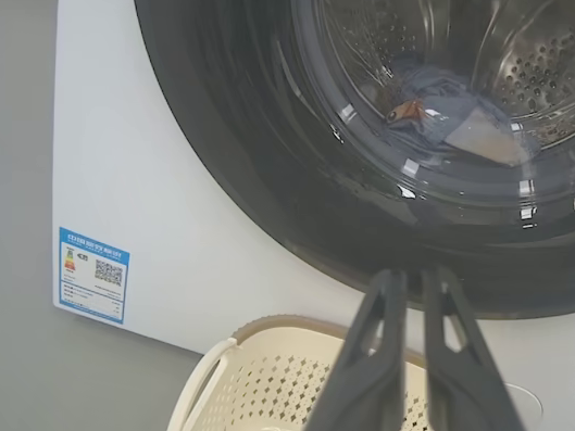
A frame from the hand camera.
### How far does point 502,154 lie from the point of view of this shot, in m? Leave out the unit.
0.415

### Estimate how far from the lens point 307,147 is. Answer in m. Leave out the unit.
0.387

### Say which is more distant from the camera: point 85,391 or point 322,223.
point 85,391

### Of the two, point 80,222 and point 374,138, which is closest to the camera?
point 374,138

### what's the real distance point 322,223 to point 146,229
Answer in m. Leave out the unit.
0.170

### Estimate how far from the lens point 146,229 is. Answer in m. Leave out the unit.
0.498

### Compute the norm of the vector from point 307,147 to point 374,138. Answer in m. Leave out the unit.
0.058

